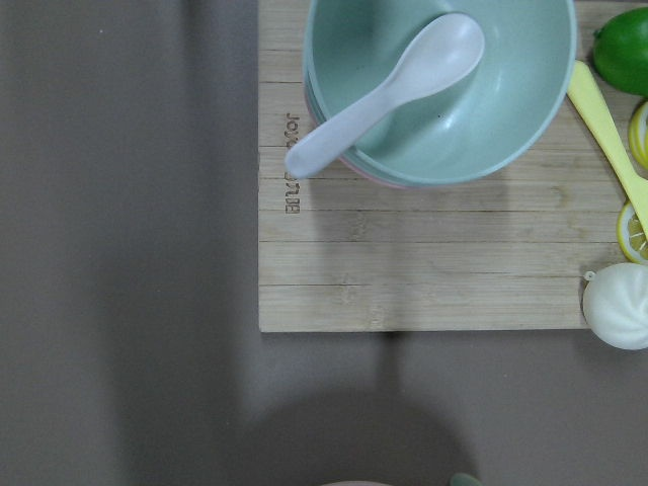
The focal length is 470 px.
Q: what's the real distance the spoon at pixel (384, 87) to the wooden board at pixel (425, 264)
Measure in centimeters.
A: 13.9 centimeters.
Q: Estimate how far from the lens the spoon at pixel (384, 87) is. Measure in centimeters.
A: 24.0 centimeters.
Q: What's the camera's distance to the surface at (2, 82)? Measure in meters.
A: 0.332 meters.
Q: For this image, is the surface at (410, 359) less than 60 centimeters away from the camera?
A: Yep.
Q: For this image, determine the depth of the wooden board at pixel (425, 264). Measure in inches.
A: 13.1 inches.
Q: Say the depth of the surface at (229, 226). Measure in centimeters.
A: 33.8 centimeters.
